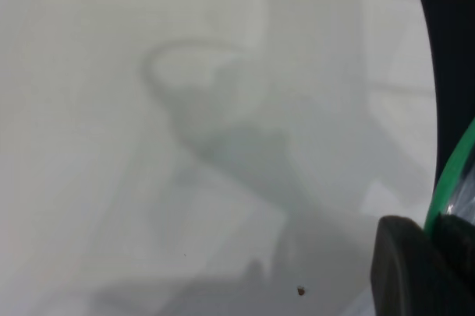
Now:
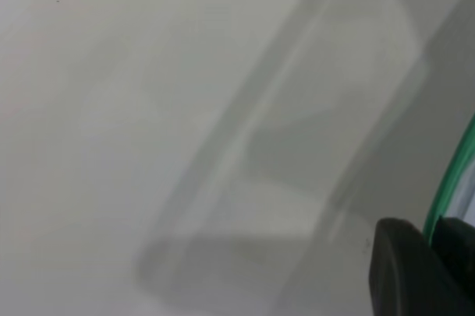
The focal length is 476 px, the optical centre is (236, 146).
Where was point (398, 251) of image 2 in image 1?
on the gripper
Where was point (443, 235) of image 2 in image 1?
on the gripper
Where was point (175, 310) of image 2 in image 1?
out of view
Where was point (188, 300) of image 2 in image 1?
out of view
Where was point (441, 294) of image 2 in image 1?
on the gripper
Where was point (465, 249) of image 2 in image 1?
on the gripper
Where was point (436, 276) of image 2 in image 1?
on the gripper
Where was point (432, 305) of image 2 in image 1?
on the gripper
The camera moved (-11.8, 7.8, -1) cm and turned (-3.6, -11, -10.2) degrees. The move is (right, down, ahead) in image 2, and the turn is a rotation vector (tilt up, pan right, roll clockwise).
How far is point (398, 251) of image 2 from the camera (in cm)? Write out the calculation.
Match in image 1: it moves with the camera, so can't triangulate
Estimated depth ≈ 10.5 cm
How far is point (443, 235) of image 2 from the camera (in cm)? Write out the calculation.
Match in image 1: it moves with the camera, so can't triangulate
Estimated depth ≈ 11.0 cm
